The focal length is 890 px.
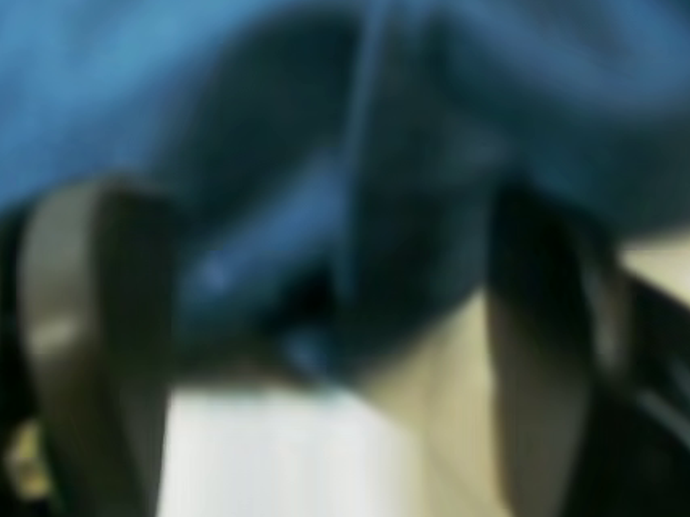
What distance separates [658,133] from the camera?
10.6cm

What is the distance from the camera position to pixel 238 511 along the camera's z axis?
0.153 m

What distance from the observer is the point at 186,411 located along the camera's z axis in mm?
163

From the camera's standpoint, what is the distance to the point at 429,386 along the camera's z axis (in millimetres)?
129
